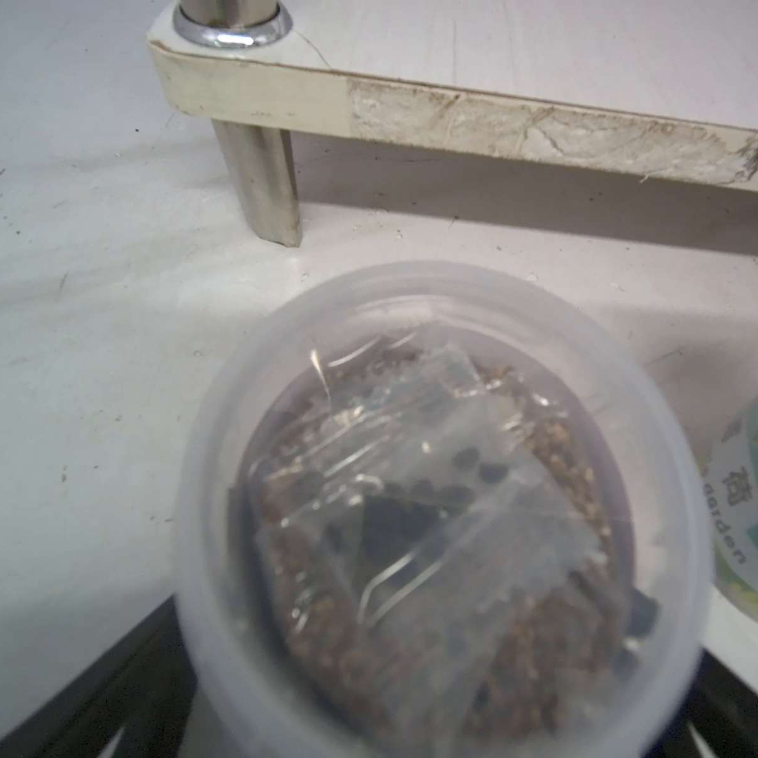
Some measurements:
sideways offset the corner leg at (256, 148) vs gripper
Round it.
5 cm left
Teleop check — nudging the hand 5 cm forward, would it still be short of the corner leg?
yes
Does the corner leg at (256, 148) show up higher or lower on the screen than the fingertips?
higher
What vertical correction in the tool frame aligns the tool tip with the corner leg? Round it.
9 cm up
